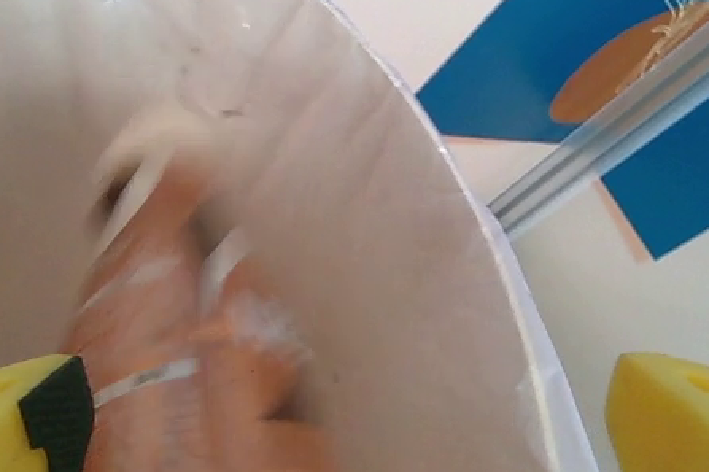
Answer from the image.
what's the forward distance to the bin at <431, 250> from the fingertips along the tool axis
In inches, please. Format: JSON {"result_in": 2.8}
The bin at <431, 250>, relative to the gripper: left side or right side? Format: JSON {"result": "right"}
